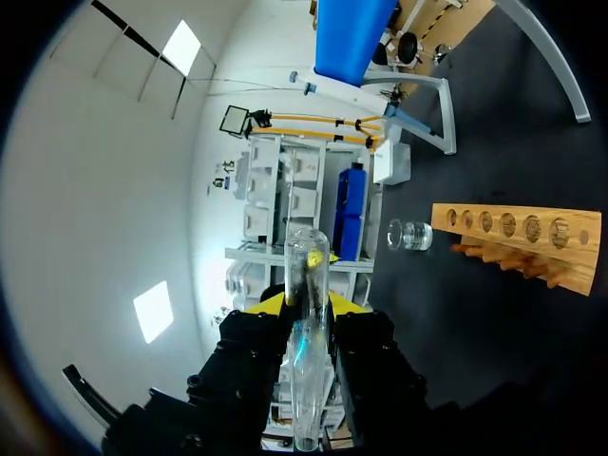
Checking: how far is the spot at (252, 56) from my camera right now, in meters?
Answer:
2.11 m
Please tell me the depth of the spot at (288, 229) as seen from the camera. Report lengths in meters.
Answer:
1.75 m
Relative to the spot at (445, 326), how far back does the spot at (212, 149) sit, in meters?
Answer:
2.01 m
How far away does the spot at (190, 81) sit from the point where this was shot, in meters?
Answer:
1.71 m
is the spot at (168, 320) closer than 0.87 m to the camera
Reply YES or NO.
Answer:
NO
